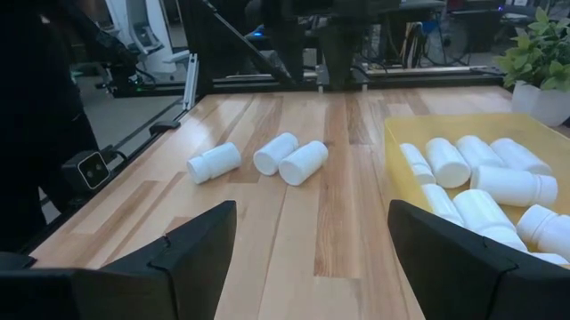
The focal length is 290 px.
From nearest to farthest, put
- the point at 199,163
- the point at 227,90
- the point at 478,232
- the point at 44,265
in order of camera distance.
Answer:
the point at 478,232
the point at 44,265
the point at 199,163
the point at 227,90

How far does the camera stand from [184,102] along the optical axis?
0.69m

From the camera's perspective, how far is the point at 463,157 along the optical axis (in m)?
0.37

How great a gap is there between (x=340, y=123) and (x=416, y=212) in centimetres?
47.9

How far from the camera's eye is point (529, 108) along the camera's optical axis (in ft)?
1.60

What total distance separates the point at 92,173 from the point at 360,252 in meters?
0.37

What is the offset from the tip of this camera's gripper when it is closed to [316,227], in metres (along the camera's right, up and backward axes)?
(0.024, -0.055, -0.216)

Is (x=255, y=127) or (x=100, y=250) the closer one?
(x=100, y=250)

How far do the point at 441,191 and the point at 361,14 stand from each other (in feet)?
0.64

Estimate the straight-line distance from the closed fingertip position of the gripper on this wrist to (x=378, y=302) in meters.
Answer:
0.18

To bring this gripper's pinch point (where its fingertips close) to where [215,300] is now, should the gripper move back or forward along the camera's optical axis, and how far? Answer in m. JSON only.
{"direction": "back", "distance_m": 0.024}

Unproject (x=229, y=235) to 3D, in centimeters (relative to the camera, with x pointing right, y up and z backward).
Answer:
(-1.9, -2.4, -9.5)

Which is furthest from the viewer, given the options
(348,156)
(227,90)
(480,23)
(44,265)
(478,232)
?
(480,23)

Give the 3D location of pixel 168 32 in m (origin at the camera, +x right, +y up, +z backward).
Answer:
(-1.439, 1.586, -3.520)

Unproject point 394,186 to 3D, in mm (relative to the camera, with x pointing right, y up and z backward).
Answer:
(141, -32, -376)

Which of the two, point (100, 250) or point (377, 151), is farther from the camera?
point (377, 151)

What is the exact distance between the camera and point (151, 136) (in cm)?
56.7

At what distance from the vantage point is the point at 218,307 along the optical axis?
0.821 feet

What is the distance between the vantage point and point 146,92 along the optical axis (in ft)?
2.76

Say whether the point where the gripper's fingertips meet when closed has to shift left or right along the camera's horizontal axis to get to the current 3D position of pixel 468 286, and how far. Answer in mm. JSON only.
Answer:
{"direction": "right", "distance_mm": 31}

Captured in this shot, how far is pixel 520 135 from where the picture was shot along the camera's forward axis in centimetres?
37.6

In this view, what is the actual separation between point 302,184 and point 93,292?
36.0 cm

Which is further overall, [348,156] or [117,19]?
[117,19]

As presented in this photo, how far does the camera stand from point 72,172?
15.03 inches

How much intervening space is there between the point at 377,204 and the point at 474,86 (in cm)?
52.1

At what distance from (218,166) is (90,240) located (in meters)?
0.17

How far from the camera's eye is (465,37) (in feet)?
8.19
